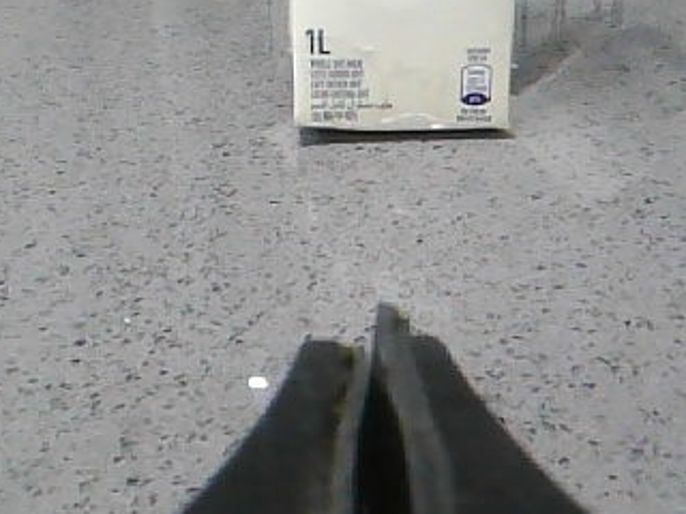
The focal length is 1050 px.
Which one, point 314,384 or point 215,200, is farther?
point 215,200

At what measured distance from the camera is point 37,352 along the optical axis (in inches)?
10.35

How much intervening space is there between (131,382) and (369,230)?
0.089 m

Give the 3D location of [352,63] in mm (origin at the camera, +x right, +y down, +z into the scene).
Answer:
(3, -64, 343)

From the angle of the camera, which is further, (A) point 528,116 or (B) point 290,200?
(A) point 528,116

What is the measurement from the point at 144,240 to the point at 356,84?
9.0cm

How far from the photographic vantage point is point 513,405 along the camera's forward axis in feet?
0.782

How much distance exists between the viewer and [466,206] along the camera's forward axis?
31.9cm

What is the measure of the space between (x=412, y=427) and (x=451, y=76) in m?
0.266

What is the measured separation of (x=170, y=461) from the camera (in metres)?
0.227

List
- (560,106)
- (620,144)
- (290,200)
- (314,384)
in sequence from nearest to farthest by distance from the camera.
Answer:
(314,384) → (290,200) → (620,144) → (560,106)

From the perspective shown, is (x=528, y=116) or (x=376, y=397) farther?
(x=528, y=116)

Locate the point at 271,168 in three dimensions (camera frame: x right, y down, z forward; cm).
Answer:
(-2.4, -2.9, 34.7)

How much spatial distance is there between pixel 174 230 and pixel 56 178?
0.058 metres

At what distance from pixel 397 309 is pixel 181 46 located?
0.741ft

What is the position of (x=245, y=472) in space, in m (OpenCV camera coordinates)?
(-0.008, 0.017, 0.085)

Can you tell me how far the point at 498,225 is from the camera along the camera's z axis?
0.308 metres

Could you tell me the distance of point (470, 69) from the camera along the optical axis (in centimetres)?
34.4

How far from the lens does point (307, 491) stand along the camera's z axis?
82 millimetres

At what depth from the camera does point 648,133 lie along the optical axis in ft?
1.181

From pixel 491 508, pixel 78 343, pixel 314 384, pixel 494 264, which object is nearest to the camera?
pixel 491 508

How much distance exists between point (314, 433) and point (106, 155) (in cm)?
28.4

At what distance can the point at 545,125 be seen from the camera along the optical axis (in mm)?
370
